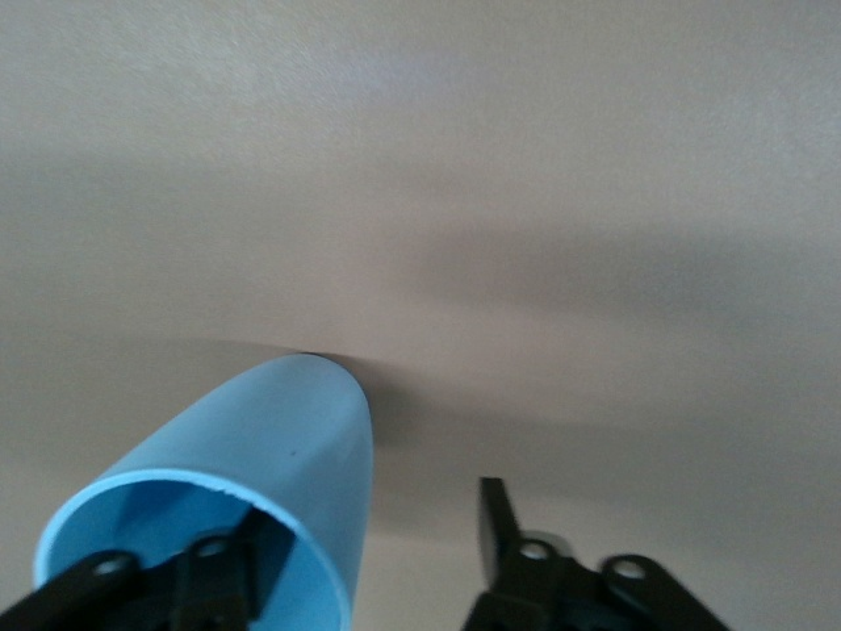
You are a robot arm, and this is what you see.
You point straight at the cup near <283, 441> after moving 2.8 centimeters left and 2.9 centimeters up.
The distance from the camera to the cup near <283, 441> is 13.9 centimeters.
